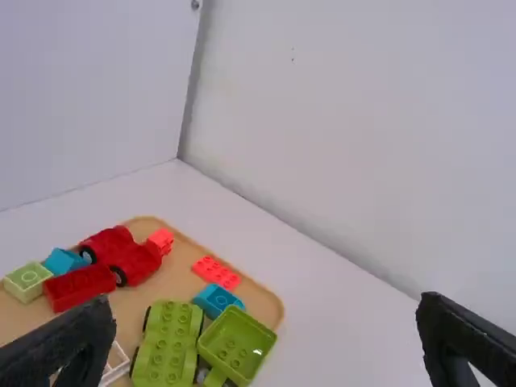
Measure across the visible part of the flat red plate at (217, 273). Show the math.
Physical size: about 6.6 cm
Edges: (196, 261), (236, 286)
Size in the image = sqrt((236 - 196)^2 + (286 - 261)^2) = 47 px
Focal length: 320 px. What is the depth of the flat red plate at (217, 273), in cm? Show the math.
Distance = focal length * physical size / size in the image = 320 * 6.6 / 47 = 44.9 cm
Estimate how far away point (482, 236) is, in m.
0.478
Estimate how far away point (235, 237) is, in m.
0.532
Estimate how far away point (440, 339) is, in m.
0.083
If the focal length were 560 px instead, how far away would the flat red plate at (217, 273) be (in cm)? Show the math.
Distance = focal length * physical size / size in the image = 560 * 6.6 / 47 = 78.6 cm
